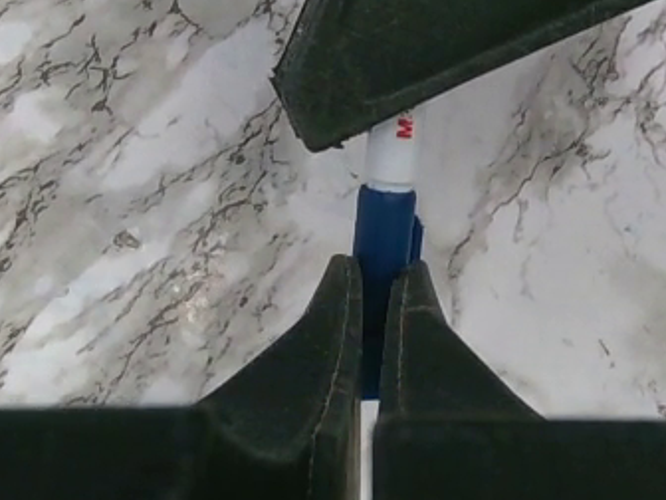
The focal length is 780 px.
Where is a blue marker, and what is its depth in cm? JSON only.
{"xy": [387, 227], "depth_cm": 14.0}
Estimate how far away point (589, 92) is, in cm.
29.4
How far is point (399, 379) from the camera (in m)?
0.09
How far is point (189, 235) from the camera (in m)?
0.23
